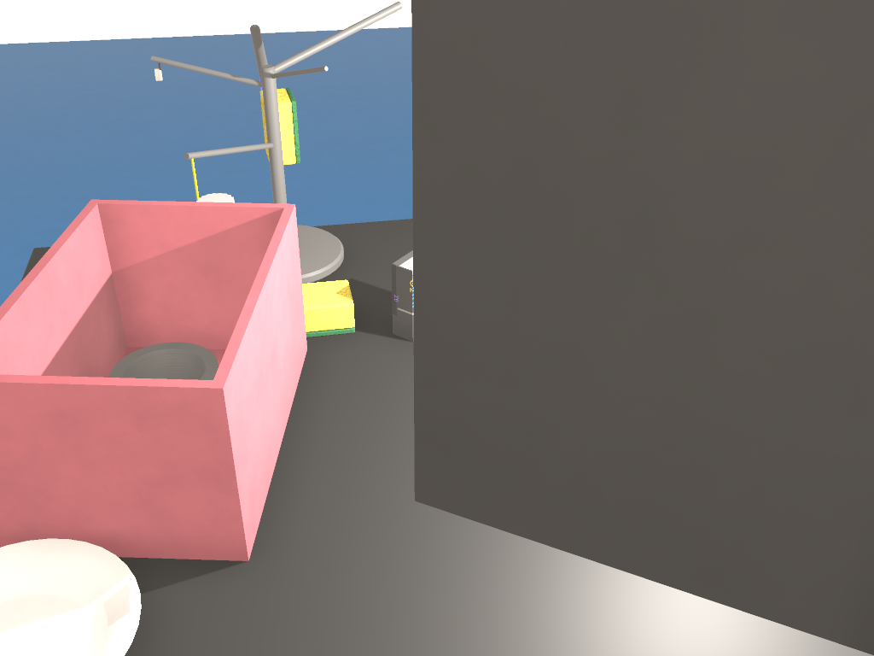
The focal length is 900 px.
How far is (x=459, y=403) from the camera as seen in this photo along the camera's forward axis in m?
0.51

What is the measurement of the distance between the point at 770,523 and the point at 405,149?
127.24 inches

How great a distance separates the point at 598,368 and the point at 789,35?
18.1cm

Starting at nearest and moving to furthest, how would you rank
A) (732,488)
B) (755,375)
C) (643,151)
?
(643,151)
(755,375)
(732,488)

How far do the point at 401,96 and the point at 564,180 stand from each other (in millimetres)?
3831

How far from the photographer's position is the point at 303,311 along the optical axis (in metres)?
0.94

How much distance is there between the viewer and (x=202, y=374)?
876 mm

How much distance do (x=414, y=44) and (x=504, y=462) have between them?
236 millimetres

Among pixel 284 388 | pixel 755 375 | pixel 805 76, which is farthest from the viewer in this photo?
pixel 284 388

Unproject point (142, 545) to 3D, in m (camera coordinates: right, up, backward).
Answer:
(-0.232, -0.171, -0.707)

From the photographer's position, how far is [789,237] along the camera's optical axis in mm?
381

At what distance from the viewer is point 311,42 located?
15.944 ft

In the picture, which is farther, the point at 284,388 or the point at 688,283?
the point at 284,388

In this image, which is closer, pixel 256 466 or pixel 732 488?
pixel 732 488

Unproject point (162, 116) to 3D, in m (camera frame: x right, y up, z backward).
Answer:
(-1.178, 0.907, -3.862)

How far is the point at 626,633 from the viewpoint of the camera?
65.8 cm

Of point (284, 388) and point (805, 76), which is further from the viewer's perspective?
point (284, 388)

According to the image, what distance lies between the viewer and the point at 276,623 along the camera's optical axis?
0.66m

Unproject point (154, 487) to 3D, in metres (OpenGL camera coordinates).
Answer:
(-0.212, -0.119, -0.674)

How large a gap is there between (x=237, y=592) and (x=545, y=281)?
0.39m

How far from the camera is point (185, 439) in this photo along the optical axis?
2.124 feet

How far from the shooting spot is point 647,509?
48.8cm

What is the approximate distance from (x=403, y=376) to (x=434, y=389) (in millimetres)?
416
